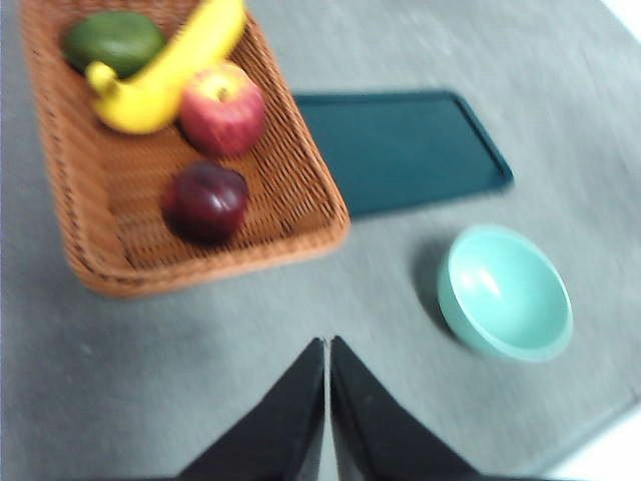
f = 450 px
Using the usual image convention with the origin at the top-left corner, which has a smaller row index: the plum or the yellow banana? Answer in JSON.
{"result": "the yellow banana"}
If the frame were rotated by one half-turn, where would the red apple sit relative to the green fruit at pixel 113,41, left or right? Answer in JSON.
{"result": "left"}
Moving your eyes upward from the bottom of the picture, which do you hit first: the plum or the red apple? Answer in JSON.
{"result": "the plum"}
